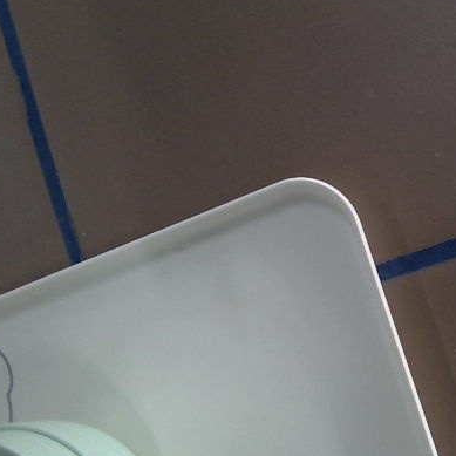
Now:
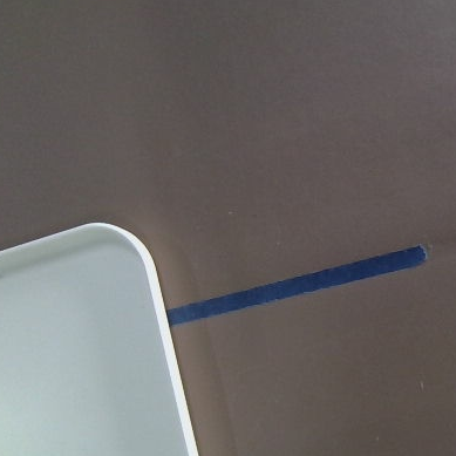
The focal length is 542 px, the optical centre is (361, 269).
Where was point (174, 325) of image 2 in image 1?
[382, 281]
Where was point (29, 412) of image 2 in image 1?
[225, 389]
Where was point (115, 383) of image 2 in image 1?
[319, 350]
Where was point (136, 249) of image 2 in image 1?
[337, 201]
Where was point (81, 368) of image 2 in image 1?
[280, 337]
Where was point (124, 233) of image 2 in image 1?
[323, 185]
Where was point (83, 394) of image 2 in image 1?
[284, 365]
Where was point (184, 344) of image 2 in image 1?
[395, 302]
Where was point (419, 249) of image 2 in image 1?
out of view
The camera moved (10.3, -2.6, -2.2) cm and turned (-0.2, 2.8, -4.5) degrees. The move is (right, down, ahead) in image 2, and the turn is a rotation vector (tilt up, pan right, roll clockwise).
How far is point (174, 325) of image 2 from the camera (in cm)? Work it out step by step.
Same point in image 1: (382, 281)
Lens distortion: small
Corrected for the turn = (382, 281) rotated by (0.2, -2.8, 4.5) degrees = (355, 280)
Parallax in x = 355 - 174 = 181 px
Pixels from centre = 355 - 361 = -6 px
Depth = (focal length * move right - pixels from centre * move ahead) / parallax = (542 * 10.3 - (-6) * (-2.2)) / 181 = (5582.6 - 13.2) / 181 = 5569.4 / 181 = 30.8 cm
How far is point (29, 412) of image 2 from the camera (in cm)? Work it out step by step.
Same point in image 1: (225, 389)
Lens distortion: small
Corrected for the turn = (225, 389) rotated by (0.2, -2.8, 4.5) degrees = (188, 376)
Parallax in x = 188 - 29 = 159 px
Pixels from centre = 188 - 361 = -173 px
Depth = (focal length * move right - pixels from centre * move ahead) / parallax = (542 * 10.3 - (-173) * (-2.2)) / 159 = (5582.6 - 380.6) / 159 = 5202 / 159 = 32.7 cm
